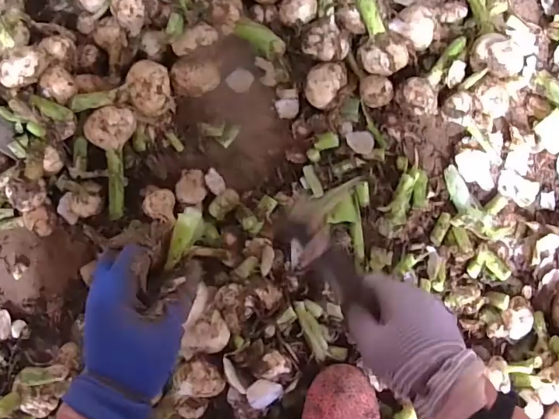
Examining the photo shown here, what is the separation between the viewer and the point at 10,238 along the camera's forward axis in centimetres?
55.0

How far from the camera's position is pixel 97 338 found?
313 mm

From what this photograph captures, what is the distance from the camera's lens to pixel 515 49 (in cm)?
50.1

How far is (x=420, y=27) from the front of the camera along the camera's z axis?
0.527 metres

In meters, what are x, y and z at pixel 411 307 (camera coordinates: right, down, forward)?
(0.109, 0.078, 0.376)

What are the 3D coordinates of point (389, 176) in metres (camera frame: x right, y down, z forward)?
(0.129, -0.041, 0.550)

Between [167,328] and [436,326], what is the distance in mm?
216

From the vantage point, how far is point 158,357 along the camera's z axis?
0.315m

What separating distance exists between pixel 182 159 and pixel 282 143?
0.120 m

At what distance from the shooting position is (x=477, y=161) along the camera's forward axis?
1.812ft

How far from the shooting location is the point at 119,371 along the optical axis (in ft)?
1.005

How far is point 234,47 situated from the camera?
0.562 metres

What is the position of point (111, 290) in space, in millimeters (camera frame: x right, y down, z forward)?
(-118, 55, 317)

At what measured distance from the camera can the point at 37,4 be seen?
1.863 feet

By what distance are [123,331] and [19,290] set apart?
1.063ft
